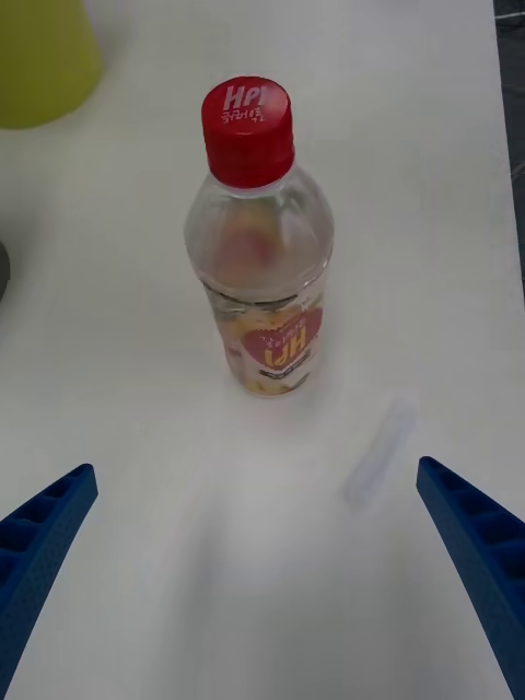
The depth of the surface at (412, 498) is 28.4 cm.
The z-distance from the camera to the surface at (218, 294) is 19.5 cm.
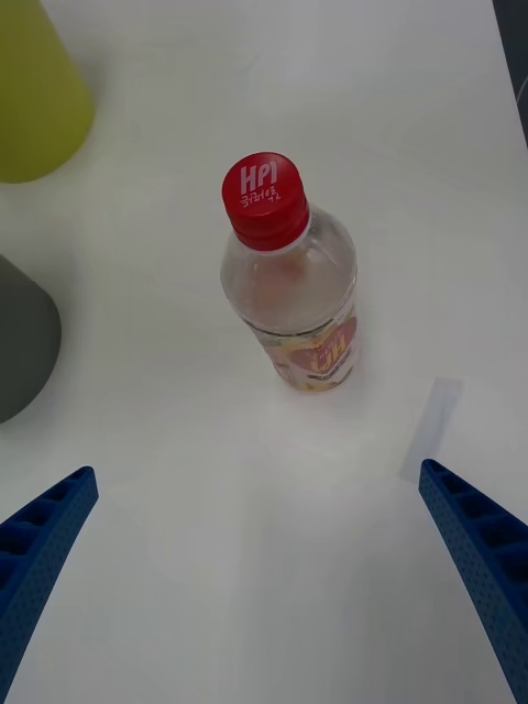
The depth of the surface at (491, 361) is 32.2 cm.
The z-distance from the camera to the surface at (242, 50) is 46.7 cm.
